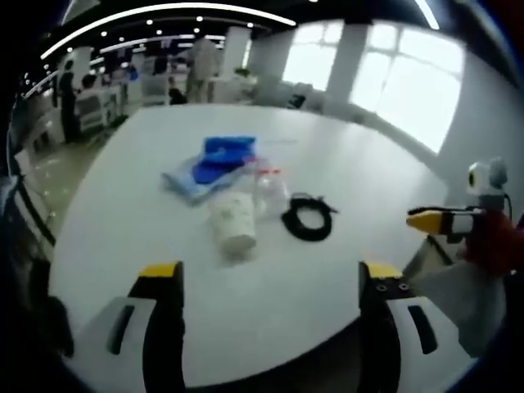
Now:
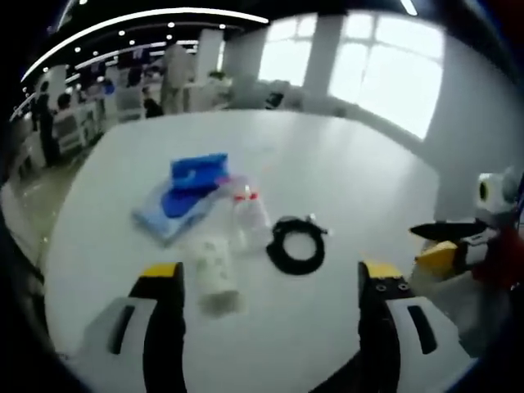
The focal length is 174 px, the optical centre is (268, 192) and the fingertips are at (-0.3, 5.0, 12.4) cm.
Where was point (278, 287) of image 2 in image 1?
[290, 248]
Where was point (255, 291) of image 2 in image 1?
[270, 248]
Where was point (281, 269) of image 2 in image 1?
[293, 234]
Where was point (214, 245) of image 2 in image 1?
[241, 201]
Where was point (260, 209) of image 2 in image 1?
[280, 182]
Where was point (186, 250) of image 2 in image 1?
[212, 209]
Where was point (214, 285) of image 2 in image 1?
[239, 230]
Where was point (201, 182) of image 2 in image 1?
[229, 159]
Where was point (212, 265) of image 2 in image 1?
[238, 216]
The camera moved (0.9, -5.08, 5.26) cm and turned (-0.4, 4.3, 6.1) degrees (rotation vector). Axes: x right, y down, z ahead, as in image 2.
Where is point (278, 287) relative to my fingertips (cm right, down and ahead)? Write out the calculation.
In image 1: (290, 248)
Lens distortion: too large to triangulate
Depth ≈ 22.9 cm
Right of the camera ≈ 1.4 cm
Down from the camera ≈ 14.0 cm
Offset = (right, down, depth) - fingertips = (1.4, 14.0, 22.9) - (-0.3, 5.0, 12.4) = (1.7, 9.0, 10.5) cm
Would closing now pinch that exact spot? no
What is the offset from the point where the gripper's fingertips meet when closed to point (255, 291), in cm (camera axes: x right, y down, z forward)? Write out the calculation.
In image 1: (270, 248)
Lens distortion: too large to triangulate
Depth ≈ 21.8 cm
Right of the camera ≈ -1.9 cm
Down from the camera ≈ 14.1 cm
Offset = (right, down, depth) - fingertips = (-1.9, 14.1, 21.8) - (-0.3, 5.0, 12.4) = (-1.6, 9.1, 9.4) cm
Would closing now pinch that exact spot? no
